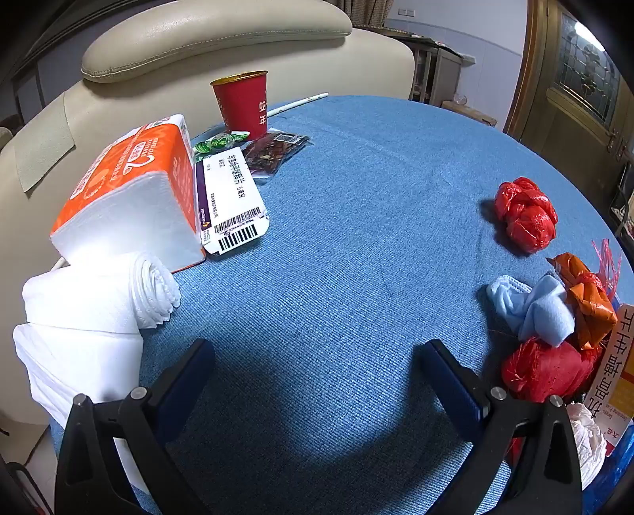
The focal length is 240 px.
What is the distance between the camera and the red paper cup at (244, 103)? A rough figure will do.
Approximately 21 cm.

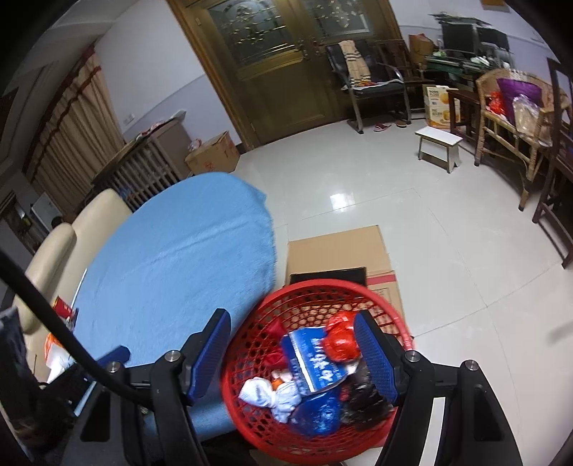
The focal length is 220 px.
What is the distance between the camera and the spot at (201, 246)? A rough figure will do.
Approximately 37 cm.

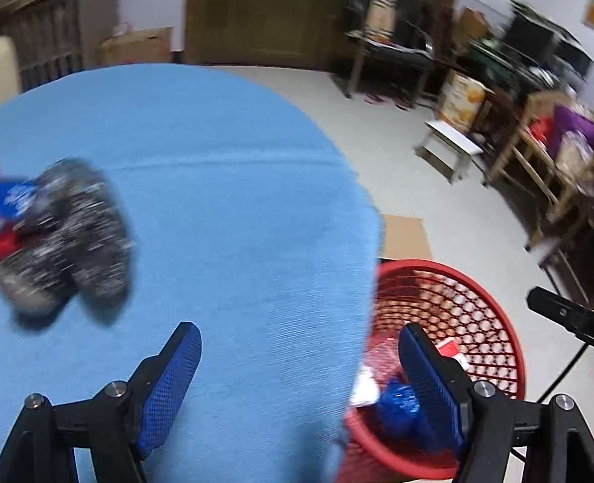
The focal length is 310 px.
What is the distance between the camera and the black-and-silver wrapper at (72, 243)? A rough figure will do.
Approximately 18 cm.

